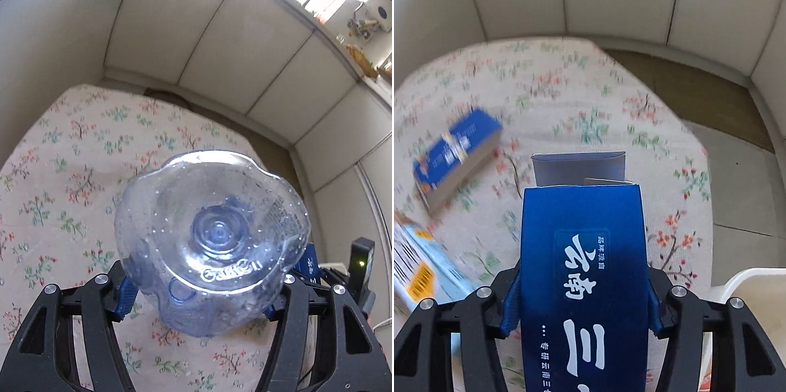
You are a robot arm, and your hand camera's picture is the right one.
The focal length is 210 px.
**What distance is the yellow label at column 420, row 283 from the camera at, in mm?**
91

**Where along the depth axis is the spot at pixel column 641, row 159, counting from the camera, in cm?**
16.7

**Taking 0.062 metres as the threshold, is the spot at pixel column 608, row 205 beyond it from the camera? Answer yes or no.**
yes

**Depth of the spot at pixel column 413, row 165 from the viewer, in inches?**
6.6

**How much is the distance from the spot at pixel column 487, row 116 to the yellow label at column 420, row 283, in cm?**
15.2

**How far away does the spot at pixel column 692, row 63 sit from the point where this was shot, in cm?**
65.0

